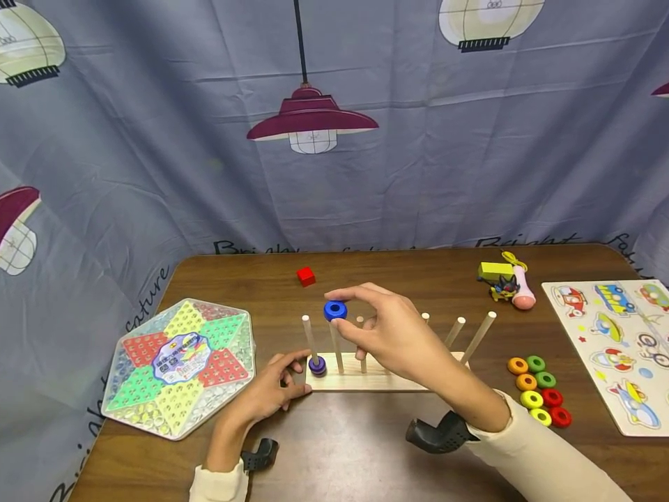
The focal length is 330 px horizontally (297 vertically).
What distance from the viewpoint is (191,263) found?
2.565 ft

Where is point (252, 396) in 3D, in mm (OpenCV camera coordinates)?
(-119, 233, 472)

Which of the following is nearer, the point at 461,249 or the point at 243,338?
the point at 243,338

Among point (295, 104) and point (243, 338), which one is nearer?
point (295, 104)

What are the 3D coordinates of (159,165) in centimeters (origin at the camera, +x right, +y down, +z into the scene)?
(-31.1, -16.7, 57.5)

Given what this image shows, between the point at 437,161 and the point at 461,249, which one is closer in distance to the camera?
the point at 437,161

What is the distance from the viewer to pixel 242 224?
717 mm

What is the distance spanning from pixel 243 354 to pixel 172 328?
6.50 inches

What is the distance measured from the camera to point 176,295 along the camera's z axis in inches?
28.29

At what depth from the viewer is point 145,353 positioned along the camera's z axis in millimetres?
610

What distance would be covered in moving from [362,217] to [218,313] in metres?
0.365

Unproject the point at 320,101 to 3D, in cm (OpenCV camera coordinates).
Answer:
(-2.1, -24.4, 48.2)

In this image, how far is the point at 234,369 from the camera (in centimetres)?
58.3

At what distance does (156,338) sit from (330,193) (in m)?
0.459

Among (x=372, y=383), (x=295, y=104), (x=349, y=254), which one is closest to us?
(x=295, y=104)

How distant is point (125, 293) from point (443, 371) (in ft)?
1.960

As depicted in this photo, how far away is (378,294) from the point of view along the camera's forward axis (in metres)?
0.359

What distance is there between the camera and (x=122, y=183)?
1.898 ft

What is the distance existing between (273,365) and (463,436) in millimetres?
295

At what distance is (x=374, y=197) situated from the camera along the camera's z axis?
2.077ft

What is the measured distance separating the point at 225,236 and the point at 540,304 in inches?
26.68

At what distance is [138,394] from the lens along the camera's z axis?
0.557m

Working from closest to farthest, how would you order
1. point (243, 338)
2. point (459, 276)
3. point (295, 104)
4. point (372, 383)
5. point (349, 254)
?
point (295, 104)
point (372, 383)
point (243, 338)
point (459, 276)
point (349, 254)
